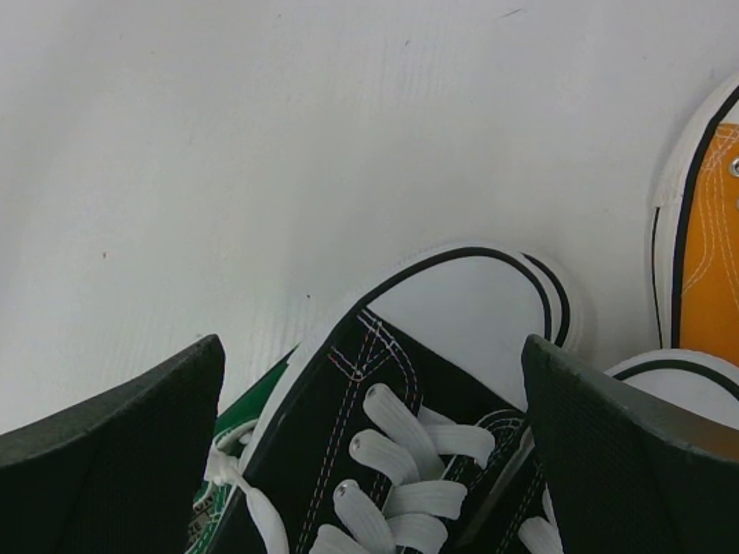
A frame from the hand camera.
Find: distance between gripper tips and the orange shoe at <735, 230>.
The separation between the fingertips and the orange shoe at <735, 230> measures 175 mm.
